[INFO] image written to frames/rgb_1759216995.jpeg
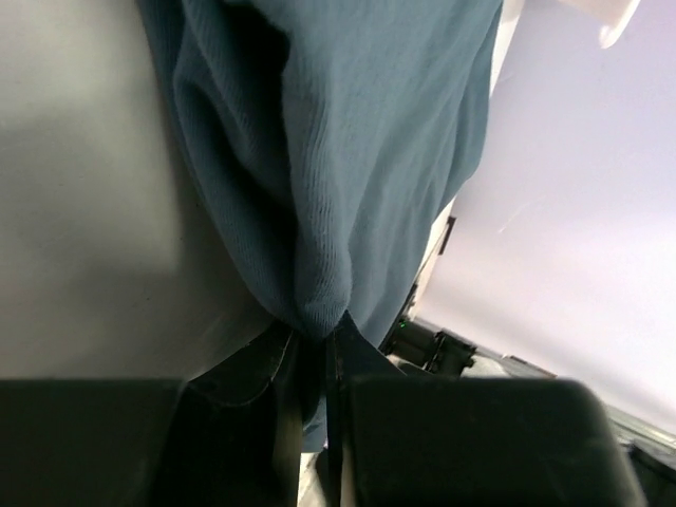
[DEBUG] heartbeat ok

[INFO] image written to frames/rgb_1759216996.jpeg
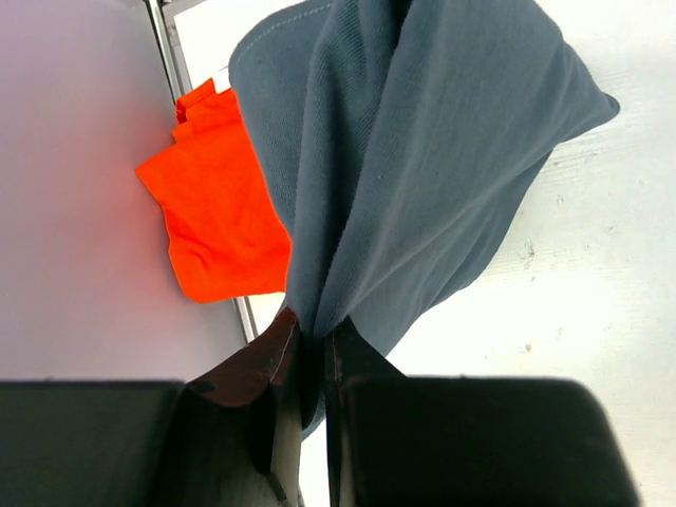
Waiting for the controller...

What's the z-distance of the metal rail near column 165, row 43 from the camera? The camera is 437 mm from the metal rail near column 165, row 43.
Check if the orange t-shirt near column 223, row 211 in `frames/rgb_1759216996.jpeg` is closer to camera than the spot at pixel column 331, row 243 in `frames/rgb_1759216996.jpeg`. no
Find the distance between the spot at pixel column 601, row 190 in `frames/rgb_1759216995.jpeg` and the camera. 687 mm from the camera.
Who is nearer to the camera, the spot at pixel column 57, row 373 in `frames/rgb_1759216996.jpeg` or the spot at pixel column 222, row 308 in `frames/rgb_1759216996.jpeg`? The spot at pixel column 57, row 373 in `frames/rgb_1759216996.jpeg` is the nearer one.
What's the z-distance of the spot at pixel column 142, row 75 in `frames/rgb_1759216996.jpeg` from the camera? About 446 mm.
